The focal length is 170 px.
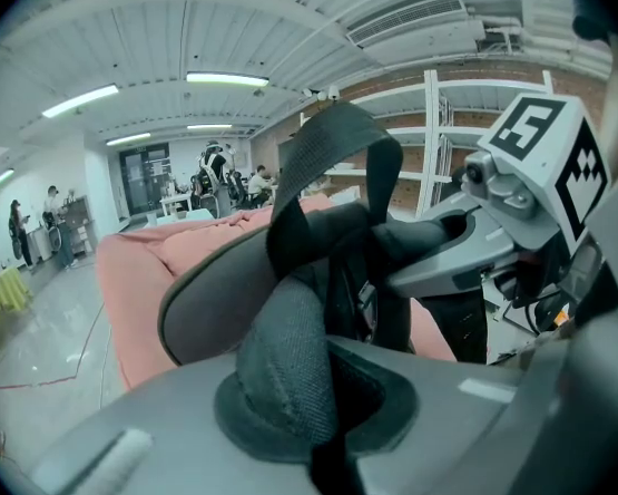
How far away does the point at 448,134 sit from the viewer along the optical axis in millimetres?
1069

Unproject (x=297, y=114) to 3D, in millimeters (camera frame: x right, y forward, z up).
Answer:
(-255, 3366, 3130)

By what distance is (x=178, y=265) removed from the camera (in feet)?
0.91

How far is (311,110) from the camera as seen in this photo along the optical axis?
9.964 feet

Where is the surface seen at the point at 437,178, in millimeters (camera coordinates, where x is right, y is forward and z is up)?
(1130, 1226, 613)

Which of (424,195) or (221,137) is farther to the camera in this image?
(221,137)

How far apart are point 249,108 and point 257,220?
5203 millimetres

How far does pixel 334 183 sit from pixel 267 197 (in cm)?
178.0

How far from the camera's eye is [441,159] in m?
1.53

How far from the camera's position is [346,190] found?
2176mm

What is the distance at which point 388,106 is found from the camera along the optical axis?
1617 millimetres

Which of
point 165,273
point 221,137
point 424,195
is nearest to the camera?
point 165,273

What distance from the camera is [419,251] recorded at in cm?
11.9

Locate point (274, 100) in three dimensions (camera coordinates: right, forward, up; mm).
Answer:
(-851, 3400, 3667)

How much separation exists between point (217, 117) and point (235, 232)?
5.66 m

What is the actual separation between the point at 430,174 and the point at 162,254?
1824 mm

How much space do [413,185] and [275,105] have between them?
4118 millimetres

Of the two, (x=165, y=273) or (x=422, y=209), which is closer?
(x=165, y=273)

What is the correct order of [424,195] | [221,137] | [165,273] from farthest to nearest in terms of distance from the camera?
[221,137]
[424,195]
[165,273]

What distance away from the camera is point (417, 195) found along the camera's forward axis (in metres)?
1.95

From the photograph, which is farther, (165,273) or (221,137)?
(221,137)

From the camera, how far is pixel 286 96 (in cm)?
319.6

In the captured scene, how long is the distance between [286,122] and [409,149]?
10.803ft
